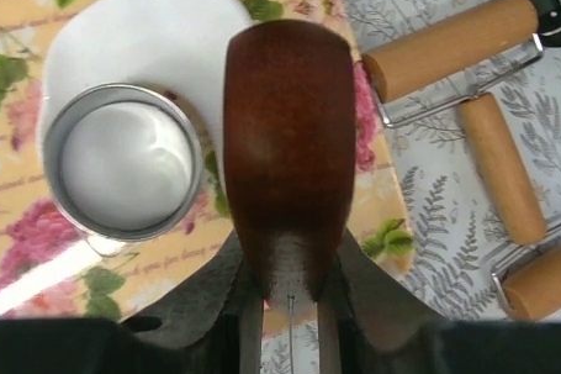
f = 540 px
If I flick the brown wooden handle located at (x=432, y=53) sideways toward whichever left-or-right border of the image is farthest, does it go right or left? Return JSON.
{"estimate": "left"}
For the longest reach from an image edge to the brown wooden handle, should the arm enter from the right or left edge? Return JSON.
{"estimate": "left"}
